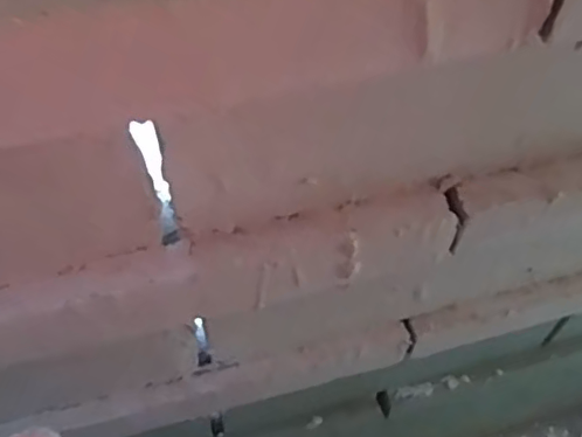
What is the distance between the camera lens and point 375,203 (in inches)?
26.08

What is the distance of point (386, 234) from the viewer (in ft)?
2.129

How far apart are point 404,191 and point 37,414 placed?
0.528 m

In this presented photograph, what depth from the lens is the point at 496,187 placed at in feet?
2.246

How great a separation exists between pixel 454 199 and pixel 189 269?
275 millimetres

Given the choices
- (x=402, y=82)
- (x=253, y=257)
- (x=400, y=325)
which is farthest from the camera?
(x=400, y=325)

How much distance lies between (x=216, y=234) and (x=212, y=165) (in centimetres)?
10.0

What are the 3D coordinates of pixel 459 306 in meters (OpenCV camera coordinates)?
(0.239, 0.126, 0.904)

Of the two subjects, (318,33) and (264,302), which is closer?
(318,33)

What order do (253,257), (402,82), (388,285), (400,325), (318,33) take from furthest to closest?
1. (400,325)
2. (388,285)
3. (253,257)
4. (402,82)
5. (318,33)

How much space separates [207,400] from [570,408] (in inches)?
46.56

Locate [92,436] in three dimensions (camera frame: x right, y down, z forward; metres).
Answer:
(-0.255, 0.282, 0.818)

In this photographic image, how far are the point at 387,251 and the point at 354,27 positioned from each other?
0.931ft

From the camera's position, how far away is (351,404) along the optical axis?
3.644 ft

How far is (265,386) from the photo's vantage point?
2.823ft

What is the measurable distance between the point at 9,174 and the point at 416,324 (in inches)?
22.56

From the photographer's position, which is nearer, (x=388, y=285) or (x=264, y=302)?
(x=264, y=302)

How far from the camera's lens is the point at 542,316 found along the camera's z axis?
0.967 meters

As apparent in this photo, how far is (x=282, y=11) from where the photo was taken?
408 millimetres

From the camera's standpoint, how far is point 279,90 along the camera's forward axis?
1.498 feet

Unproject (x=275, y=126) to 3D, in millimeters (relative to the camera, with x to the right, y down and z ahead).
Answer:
(-11, -66, 508)

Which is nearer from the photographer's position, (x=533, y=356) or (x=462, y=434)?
(x=533, y=356)

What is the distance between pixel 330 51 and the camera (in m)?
0.443
